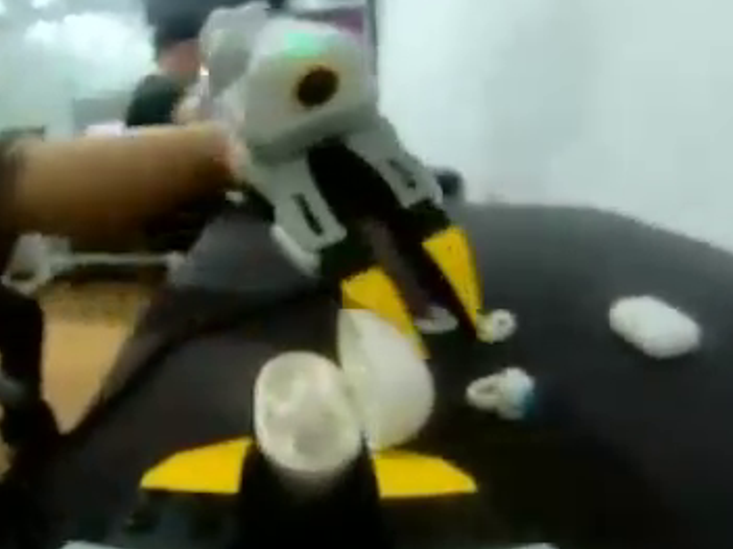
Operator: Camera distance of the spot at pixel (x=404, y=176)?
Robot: ~229 mm
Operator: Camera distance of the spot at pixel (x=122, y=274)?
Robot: ~2421 mm
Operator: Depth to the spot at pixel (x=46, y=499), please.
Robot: ~101 mm
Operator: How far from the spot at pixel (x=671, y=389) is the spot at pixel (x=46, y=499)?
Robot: ~266 mm
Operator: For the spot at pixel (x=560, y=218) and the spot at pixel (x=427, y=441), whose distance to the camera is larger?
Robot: the spot at pixel (x=560, y=218)
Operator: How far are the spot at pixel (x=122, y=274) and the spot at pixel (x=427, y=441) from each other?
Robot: ~2725 mm
